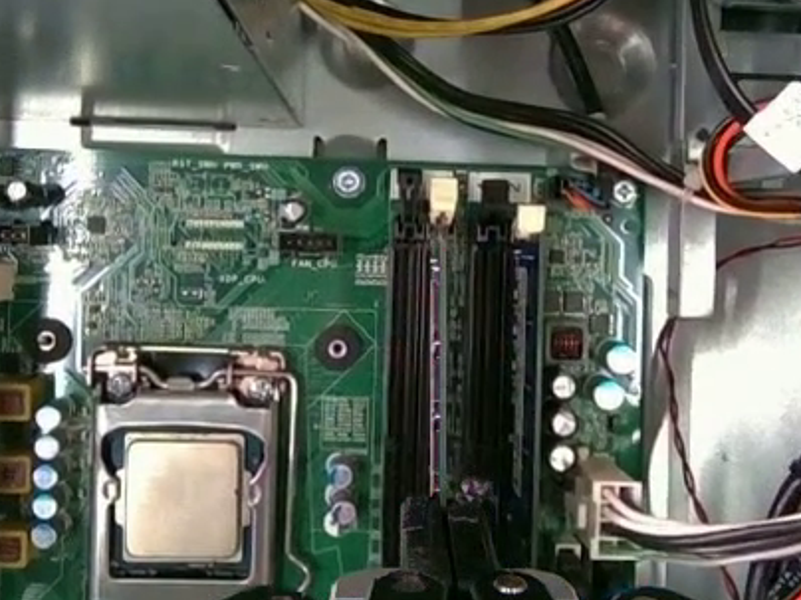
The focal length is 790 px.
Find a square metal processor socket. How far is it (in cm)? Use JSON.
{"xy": [181, 478], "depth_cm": 19.7}
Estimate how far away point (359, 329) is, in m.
0.20
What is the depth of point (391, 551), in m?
0.20
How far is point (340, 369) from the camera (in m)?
0.20
